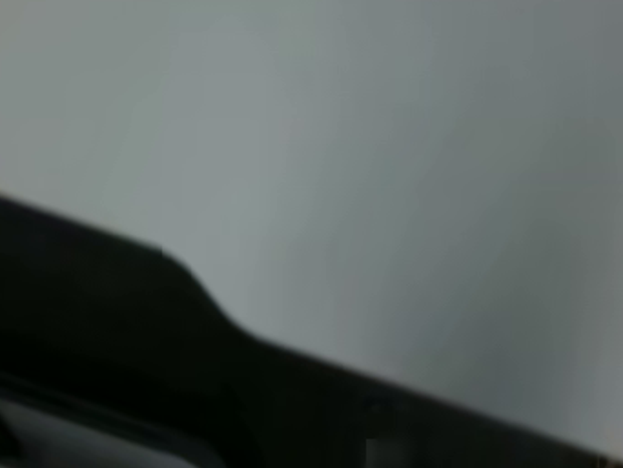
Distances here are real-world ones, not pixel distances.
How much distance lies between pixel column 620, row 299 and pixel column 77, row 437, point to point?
around 664 mm
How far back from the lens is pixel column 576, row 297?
around 507 mm
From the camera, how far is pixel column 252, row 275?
around 502 mm
